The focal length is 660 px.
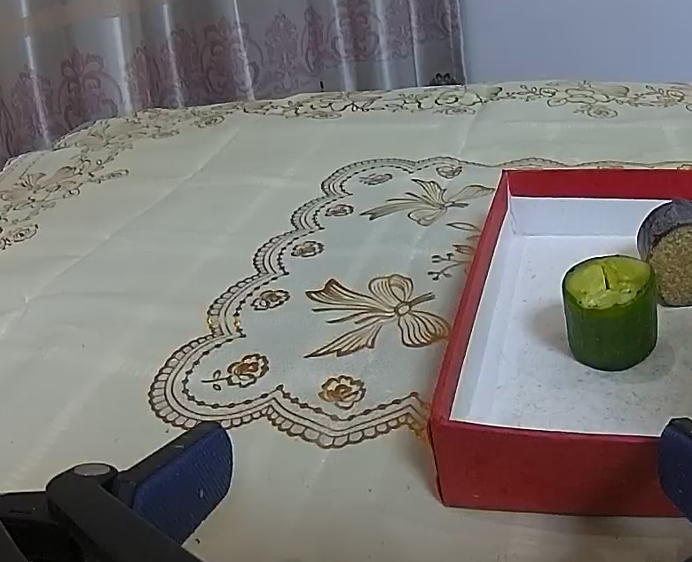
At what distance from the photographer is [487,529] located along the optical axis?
0.566 ft

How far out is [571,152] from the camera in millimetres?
429

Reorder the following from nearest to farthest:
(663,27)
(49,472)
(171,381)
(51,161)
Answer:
1. (49,472)
2. (171,381)
3. (51,161)
4. (663,27)

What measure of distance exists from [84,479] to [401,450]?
12.5 cm

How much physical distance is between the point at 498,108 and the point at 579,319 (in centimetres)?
34.7

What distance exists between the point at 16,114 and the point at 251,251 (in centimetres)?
63.6

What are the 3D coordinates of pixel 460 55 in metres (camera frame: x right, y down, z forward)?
(0.232, -0.479, 1.337)

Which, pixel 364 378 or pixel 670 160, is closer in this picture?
pixel 364 378

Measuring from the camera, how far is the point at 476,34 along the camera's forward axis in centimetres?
129.6

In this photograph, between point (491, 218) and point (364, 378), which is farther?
point (491, 218)

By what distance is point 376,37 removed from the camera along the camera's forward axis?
3.995 feet

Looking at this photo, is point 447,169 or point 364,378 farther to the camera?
point 447,169

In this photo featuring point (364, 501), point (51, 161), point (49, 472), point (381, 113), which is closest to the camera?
point (364, 501)

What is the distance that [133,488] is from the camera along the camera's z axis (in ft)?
0.35

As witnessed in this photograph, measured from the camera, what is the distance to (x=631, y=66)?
3.684ft

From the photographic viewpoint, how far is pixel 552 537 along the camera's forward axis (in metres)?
0.16

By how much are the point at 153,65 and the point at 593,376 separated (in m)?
0.89

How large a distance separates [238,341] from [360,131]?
292mm

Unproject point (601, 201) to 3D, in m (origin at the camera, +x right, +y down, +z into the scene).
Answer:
(0.123, -0.039, 0.303)

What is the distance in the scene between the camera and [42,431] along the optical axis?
9.47 inches

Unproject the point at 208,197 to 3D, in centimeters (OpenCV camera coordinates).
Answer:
(-9.5, -5.6, 44.5)

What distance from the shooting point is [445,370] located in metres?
0.19

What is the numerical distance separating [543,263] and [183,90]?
843 mm
